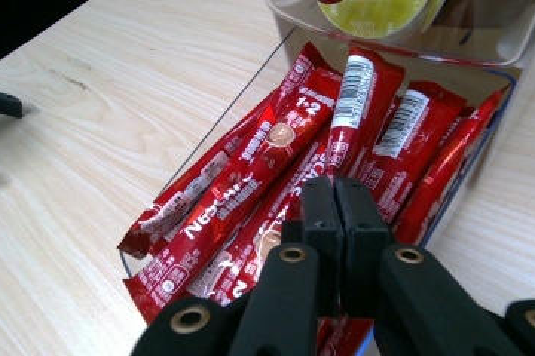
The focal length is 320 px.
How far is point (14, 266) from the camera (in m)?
0.24
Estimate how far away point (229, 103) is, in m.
0.29
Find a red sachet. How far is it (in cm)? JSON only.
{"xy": [415, 218], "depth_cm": 12.2}
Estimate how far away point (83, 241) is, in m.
0.24
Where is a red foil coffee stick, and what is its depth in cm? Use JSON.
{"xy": [373, 77], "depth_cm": 11.3}
